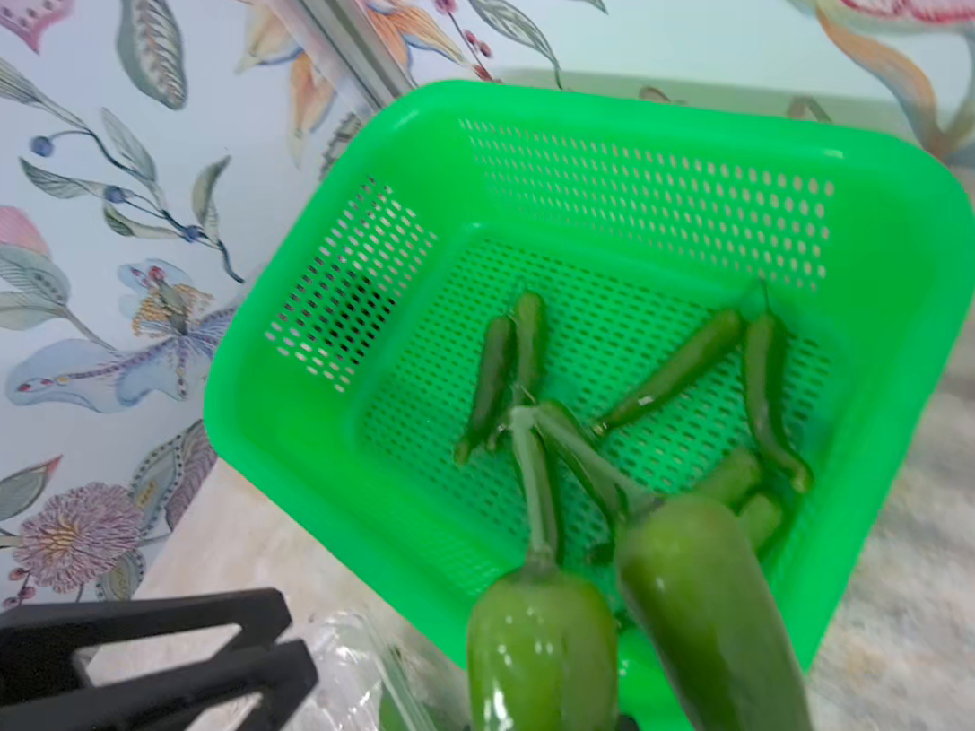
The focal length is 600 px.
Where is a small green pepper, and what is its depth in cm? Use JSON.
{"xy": [715, 337], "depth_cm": 33.6}
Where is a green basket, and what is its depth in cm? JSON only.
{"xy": [655, 213], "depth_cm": 35.6}
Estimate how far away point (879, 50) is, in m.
0.305
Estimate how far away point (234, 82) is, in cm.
46.0
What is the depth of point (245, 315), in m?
0.396
